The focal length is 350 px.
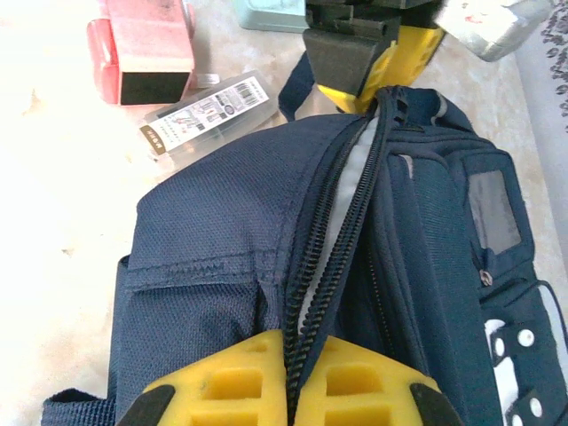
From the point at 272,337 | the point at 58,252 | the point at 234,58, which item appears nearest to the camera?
the point at 272,337

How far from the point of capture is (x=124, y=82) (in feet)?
0.763

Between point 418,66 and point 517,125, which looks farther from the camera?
point 517,125

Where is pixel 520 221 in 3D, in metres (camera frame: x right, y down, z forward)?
(0.236, 0.005, 0.346)

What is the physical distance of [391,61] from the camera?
0.253 meters

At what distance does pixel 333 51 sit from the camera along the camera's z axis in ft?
0.706

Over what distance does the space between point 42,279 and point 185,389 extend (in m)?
0.210

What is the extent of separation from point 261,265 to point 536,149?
0.583 metres

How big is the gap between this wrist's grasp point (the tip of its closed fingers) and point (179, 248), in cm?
4.0

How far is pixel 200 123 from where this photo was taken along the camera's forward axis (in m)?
0.270

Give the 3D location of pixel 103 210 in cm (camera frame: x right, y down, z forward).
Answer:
(-12.8, -0.4, 24.5)

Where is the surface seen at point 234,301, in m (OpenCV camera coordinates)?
(-0.013, 0.022, 0.091)

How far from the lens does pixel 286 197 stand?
96mm

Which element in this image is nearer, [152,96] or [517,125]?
[152,96]

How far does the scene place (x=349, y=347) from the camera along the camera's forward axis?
80mm

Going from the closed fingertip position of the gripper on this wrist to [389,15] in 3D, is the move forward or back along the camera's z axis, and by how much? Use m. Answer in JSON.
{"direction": "forward", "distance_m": 0.105}

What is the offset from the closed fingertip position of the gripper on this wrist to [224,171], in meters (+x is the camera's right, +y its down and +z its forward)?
(-0.019, -0.049, 0.012)

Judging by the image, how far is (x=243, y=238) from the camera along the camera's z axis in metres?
0.093

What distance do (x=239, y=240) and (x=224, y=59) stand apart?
268 millimetres

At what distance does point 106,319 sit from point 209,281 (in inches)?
7.09

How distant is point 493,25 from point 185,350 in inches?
7.84

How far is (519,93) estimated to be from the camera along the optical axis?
1.729 feet

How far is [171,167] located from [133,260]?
0.600 ft

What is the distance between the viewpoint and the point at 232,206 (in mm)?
98

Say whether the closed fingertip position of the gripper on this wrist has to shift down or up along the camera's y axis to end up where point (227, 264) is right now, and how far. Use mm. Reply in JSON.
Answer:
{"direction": "up", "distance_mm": 23}

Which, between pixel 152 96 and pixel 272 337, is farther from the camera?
pixel 152 96

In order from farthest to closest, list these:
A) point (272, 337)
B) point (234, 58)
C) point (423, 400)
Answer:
point (234, 58), point (272, 337), point (423, 400)
